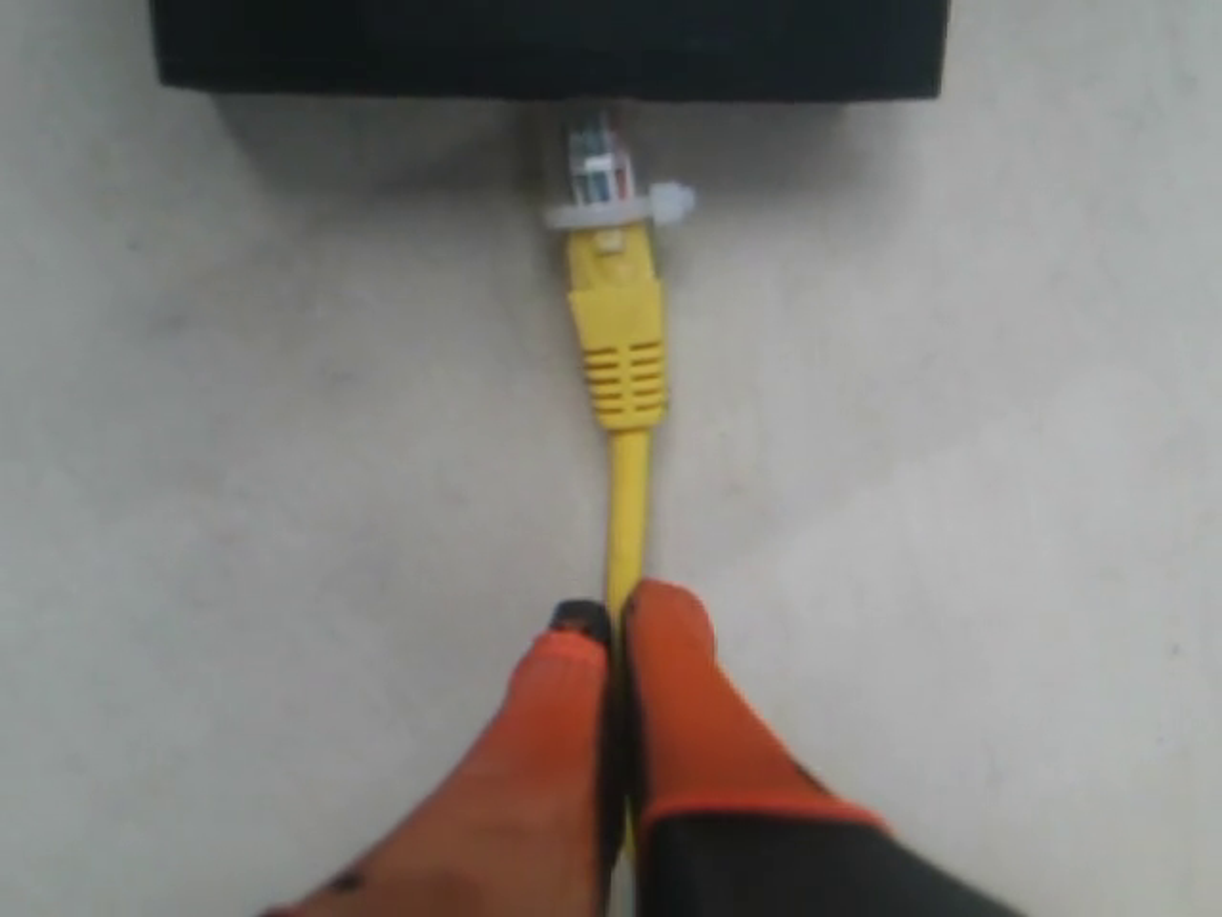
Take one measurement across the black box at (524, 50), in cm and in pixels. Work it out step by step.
Real span ≈ 8.2 cm
Endpoints: (157, 50), (944, 50)
Apparent span = 944 - 157 = 787 px
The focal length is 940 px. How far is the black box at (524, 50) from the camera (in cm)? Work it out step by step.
Distance = focal length · real span / apparent span = 940 · 8.2 / 787 = 9.8 cm
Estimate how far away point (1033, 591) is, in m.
0.16
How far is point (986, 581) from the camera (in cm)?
15.4
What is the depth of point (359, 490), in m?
0.13
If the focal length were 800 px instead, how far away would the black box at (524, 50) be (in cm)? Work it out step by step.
Distance = focal length · real span / apparent span = 800 · 8.2 / 787 = 8.3 cm
